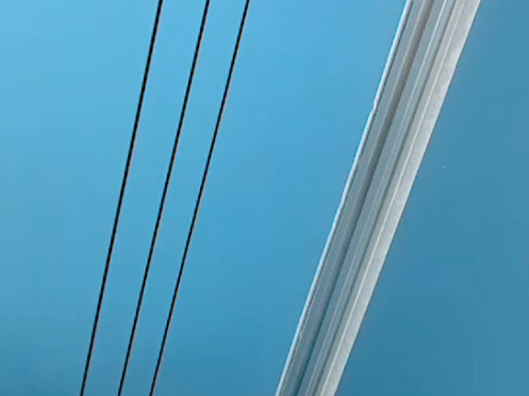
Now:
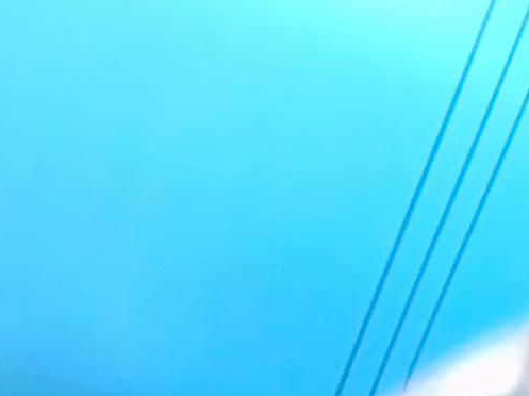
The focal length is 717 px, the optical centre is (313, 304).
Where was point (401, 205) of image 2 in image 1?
[104, 211]
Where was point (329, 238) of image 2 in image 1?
[25, 261]
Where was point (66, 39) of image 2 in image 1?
out of view
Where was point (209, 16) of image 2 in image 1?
out of view
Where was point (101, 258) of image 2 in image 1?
out of view
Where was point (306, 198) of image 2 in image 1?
out of view
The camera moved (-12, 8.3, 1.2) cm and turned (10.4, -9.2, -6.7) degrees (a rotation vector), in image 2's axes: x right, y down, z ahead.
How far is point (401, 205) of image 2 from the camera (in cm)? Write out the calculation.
Same point in image 1: (104, 211)
Lens distortion: small, but non-square pixels can throw off triangulation
Estimated depth ≈ 49.5 cm
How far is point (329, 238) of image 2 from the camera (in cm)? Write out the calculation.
Same point in image 1: (25, 261)
Lens distortion: small
Corrected for the turn = (25, 261) rotated by (-10.4, 9.2, 6.7) degrees = (150, 365)
Parallax in x = 150 - 329 = -179 px
Pixels from centre = 150 - 313 = -163 px
Depth = (focal length · move right - pixels from centre · move ahead) / parallax = (717 · (-12) - (-163) · 1.2) / (-179) = (-8604 - (-195.6)) / (-179) = -8408.4 / (-179) = 47.0 cm
